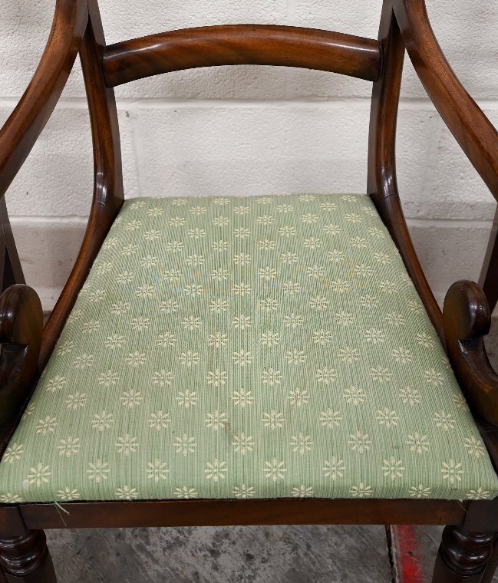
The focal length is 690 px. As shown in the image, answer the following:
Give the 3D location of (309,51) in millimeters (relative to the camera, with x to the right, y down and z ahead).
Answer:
(72, -286, 807)

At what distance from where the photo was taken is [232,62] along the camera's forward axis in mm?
822

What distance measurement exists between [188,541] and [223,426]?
511mm

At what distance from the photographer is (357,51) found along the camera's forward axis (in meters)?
0.81

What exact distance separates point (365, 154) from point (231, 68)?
0.87ft

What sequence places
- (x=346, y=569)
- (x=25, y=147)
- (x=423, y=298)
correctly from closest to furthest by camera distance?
(x=25, y=147)
(x=423, y=298)
(x=346, y=569)

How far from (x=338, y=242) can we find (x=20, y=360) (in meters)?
0.38

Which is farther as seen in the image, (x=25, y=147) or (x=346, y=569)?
(x=346, y=569)

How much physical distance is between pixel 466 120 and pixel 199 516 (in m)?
0.44

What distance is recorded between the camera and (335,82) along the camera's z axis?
1.04 meters

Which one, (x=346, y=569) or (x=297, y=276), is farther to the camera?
(x=346, y=569)

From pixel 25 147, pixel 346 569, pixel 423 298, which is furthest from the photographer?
pixel 346 569

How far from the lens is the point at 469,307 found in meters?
0.63

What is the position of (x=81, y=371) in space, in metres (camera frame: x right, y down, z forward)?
(-0.16, 0.08, 0.66)

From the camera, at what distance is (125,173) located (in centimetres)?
116

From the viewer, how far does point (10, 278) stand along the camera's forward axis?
922 mm

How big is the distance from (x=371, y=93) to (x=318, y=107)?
132mm

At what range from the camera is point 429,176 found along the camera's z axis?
116 cm

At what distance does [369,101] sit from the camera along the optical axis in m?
1.07

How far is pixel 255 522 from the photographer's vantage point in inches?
25.7

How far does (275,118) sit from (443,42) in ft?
0.90

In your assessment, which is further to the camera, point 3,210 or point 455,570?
point 3,210

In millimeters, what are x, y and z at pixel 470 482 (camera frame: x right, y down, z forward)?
(191, 164, 603)
